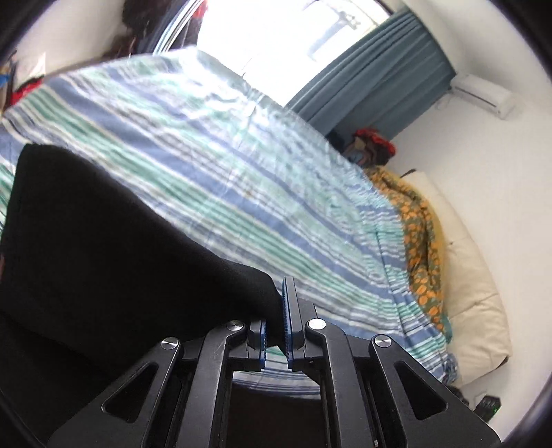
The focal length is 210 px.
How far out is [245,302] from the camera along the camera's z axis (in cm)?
9.9

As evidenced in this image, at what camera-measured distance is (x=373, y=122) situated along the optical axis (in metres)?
2.650

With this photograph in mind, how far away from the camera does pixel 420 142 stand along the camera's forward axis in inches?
87.09

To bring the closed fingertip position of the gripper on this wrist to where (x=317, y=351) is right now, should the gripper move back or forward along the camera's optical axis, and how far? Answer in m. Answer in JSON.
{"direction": "back", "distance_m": 0.061}

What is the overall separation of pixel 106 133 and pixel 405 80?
357.7cm

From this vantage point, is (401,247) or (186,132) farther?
(401,247)

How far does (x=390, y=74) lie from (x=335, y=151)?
6.732 ft

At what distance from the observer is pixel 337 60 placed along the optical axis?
200.4cm

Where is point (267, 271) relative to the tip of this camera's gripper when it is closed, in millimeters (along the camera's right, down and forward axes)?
(-12, 51, 311)

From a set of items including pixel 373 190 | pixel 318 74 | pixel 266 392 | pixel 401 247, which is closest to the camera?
pixel 266 392

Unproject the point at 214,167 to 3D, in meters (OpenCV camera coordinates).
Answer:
(-0.151, -0.161, 0.515)

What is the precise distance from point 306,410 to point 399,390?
1.162 feet

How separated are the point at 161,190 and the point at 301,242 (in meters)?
0.387

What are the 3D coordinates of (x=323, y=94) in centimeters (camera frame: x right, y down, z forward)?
(62.2, -169.9, 223.1)

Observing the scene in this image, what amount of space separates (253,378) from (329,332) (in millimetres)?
272

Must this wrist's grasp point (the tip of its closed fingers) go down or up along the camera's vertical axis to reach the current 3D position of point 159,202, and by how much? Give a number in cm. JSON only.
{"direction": "up", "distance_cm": 8.6}

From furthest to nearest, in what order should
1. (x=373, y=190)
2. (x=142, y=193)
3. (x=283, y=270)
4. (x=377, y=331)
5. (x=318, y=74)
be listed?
(x=318, y=74), (x=373, y=190), (x=377, y=331), (x=283, y=270), (x=142, y=193)

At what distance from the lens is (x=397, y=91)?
7.412 feet

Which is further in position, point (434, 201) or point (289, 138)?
point (434, 201)

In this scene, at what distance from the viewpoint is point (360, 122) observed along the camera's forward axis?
262.7 cm

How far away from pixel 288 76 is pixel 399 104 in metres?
1.743

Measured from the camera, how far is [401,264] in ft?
3.291

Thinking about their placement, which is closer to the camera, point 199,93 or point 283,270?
point 283,270

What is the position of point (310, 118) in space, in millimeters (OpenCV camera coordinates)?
(466, -1429, 2425)

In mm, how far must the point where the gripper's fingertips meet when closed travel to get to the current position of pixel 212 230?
297

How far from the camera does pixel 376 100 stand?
2.384m

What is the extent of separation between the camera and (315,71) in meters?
2.171
